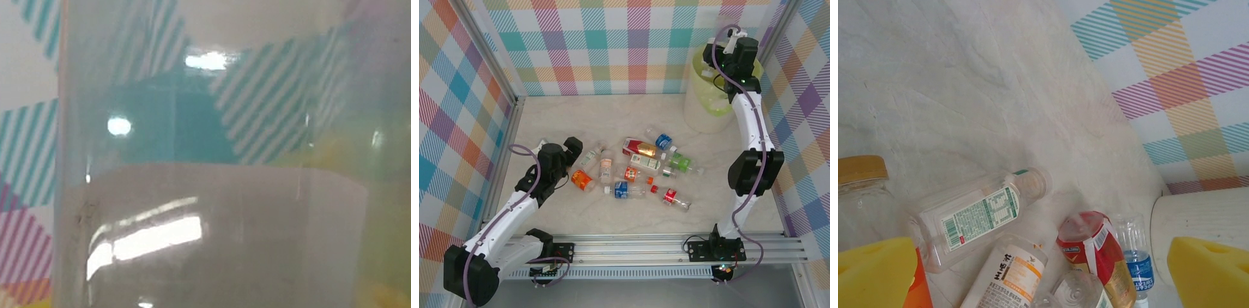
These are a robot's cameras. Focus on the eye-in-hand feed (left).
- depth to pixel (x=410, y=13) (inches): 9.5
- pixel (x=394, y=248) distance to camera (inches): 10.7
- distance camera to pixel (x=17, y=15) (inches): 10.3
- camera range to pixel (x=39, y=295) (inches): 17.9
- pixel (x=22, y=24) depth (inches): 10.4
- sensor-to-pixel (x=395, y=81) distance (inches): 10.2
